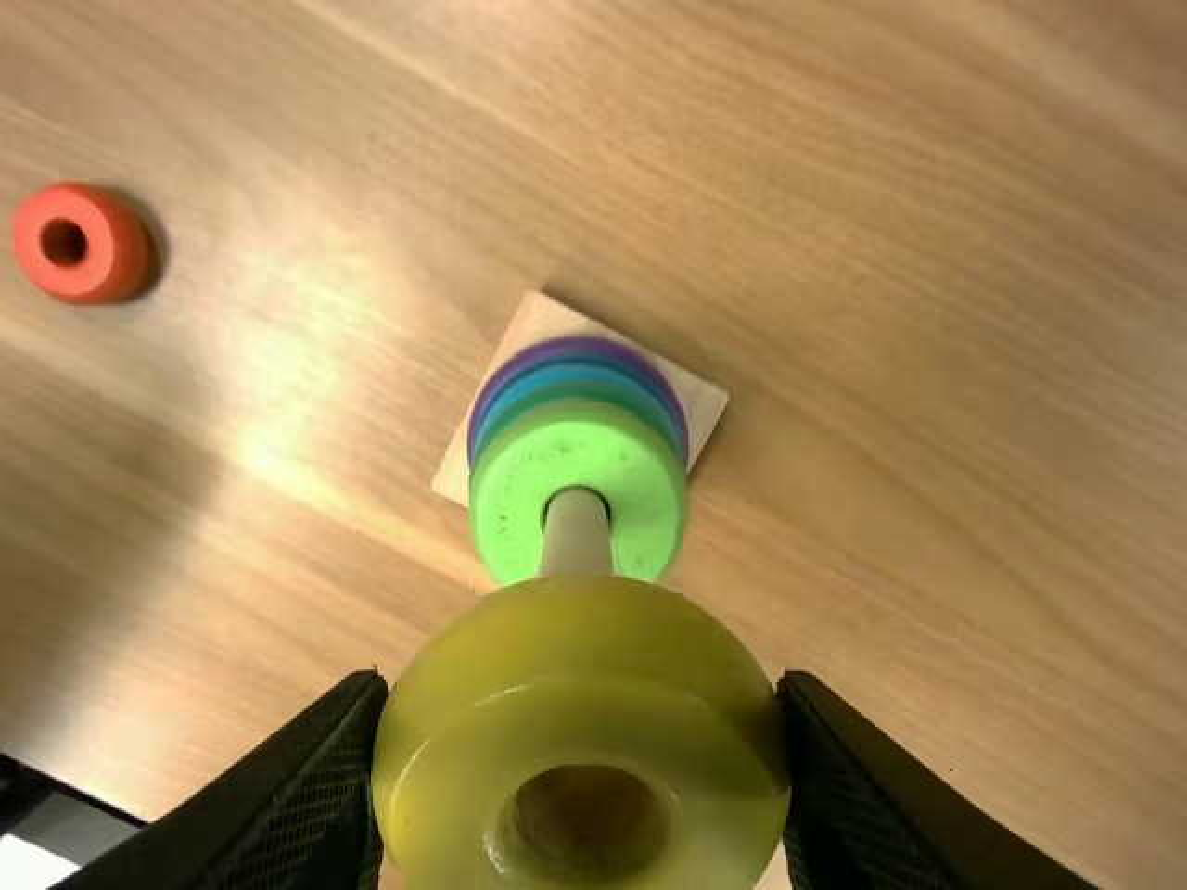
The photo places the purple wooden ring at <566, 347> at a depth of 24 cm.
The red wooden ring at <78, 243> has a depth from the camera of 27 cm.
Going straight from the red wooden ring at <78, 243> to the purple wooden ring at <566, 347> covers 19 cm.
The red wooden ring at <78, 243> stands 2 cm high.
